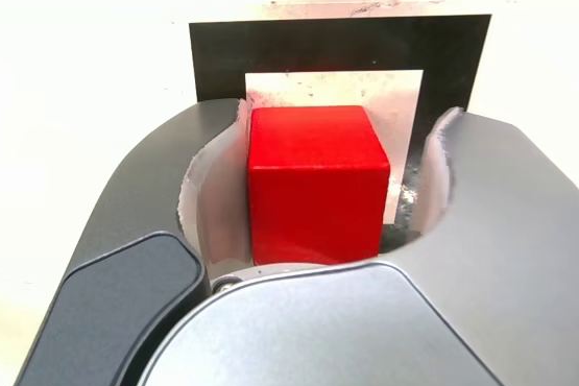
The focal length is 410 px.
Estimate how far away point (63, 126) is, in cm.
15.9
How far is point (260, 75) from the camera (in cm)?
14.3
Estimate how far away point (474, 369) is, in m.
0.05
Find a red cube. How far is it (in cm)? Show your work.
Position in the image: (318, 164)
Edges: (248, 185), (387, 185)
Size in the image = 387 - 248 = 139 px
Physical size ≈ 3.8 cm
Distance = focal length * physical size / size in the image = 410 * 3.8 / 139 = 11.2 cm
